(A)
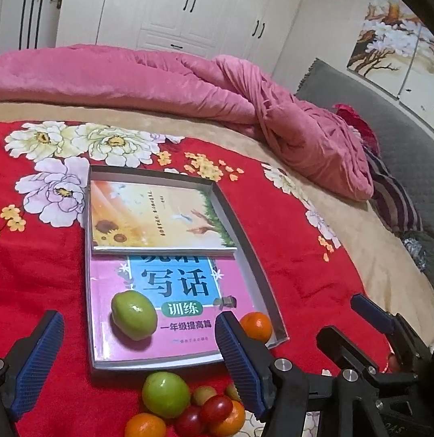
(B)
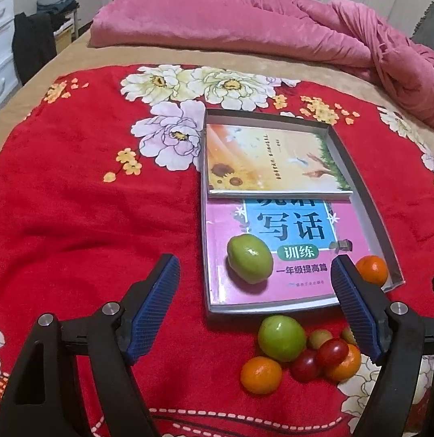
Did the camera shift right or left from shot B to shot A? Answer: Right.
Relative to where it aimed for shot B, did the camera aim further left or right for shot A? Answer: Right.
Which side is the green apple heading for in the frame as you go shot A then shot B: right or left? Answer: Right.
